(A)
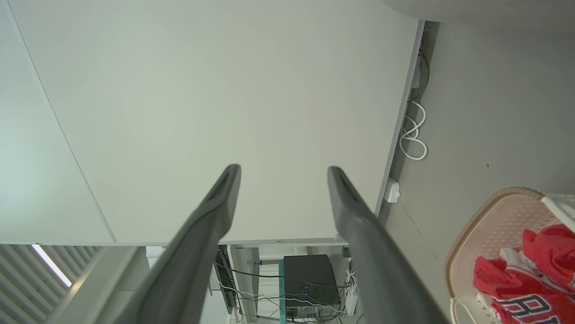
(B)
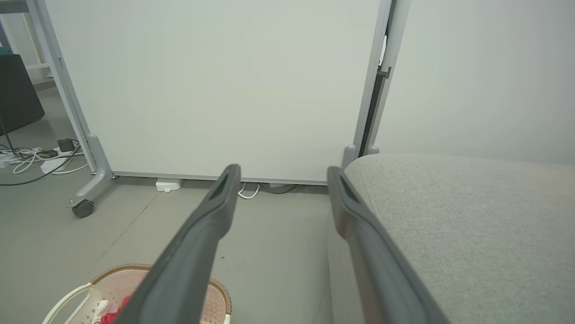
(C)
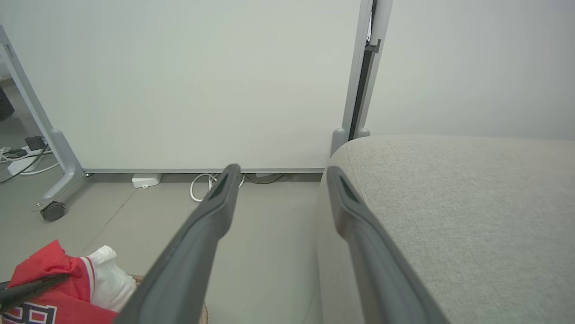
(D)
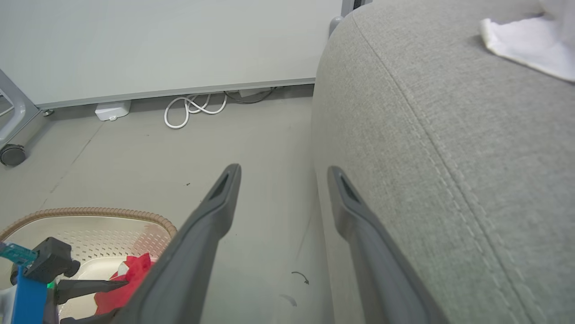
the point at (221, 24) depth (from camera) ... 52.9 cm
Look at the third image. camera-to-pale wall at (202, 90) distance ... 63.7 cm
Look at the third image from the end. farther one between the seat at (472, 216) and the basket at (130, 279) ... The basket
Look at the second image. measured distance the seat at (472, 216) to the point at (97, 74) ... 100.6 cm
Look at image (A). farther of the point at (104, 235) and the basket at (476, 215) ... The point at (104, 235)
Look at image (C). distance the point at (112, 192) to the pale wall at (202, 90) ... 53.5 cm
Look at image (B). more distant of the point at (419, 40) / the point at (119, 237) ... The point at (119, 237)
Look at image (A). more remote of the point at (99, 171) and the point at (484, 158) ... The point at (99, 171)
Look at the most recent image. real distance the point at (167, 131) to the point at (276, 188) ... 38.9 cm
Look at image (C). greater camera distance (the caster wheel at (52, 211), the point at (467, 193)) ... The caster wheel at (52, 211)
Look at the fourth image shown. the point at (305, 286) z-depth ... 37.1 cm
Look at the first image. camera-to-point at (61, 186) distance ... 80.5 cm
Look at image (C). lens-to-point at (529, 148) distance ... 36.7 cm
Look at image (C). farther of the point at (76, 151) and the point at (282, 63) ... The point at (76, 151)
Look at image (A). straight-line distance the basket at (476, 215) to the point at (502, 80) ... 32.0 cm
